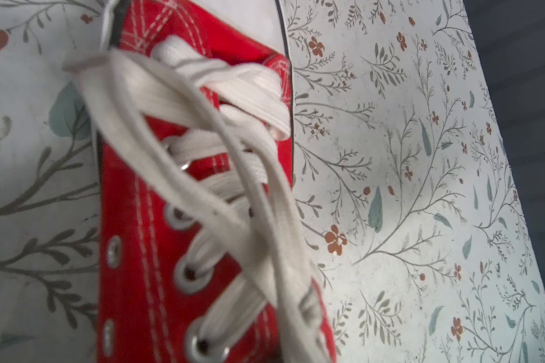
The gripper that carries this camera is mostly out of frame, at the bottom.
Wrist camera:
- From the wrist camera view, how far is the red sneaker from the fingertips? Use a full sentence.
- The straight-line distance between the gripper tips and the red sneaker is 0.065 meters.
